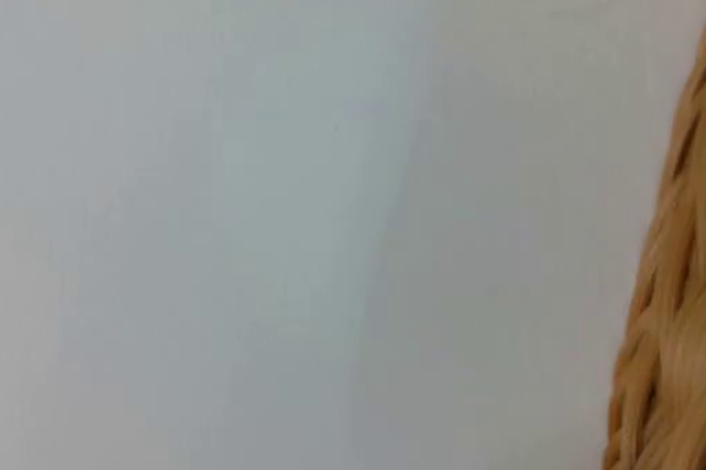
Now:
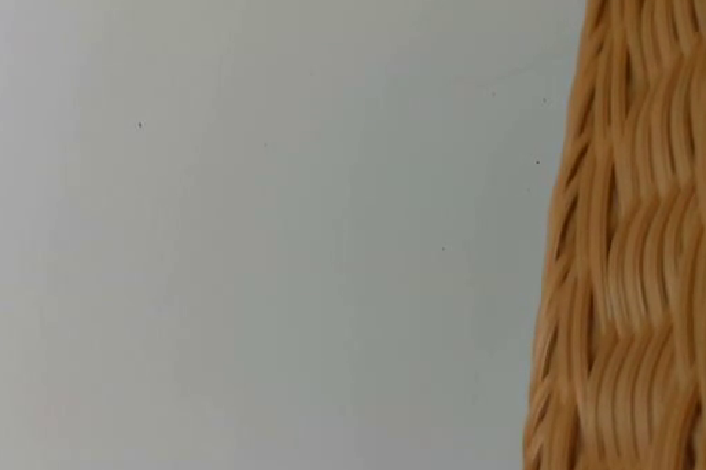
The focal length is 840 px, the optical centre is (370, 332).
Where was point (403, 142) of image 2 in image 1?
out of view
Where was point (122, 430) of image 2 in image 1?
[91, 289]
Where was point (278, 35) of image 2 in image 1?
out of view
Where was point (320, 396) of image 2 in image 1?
[430, 196]
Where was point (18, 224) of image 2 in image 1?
out of view
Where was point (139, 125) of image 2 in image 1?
out of view
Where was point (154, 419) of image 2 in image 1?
[143, 265]
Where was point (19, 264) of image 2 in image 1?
out of view
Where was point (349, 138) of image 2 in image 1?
out of view
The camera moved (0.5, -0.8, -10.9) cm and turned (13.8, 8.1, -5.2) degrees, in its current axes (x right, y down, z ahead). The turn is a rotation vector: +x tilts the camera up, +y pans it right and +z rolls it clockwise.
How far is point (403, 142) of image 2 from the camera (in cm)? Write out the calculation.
Same point in image 1: out of view, so can't triangulate
Estimated depth: about 26.7 cm
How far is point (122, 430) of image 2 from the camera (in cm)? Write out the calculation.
Same point in image 1: (91, 289)
Lens distortion: small
Corrected for the turn = (91, 289) rotated by (-13.8, -8.1, 5.2) degrees = (-58, 464)
Shift in x = -58 - 122 = -180 px
Pixels from centre = -58 - 370 = -428 px
Depth = (focal length * move right - pixels from centre * move ahead) / shift = (840 * 0.5 - (-428) * (-10.9)) / (-180) = (420 - 4665.2) / (-180) = -4245.2 / (-180) = 23.6 cm
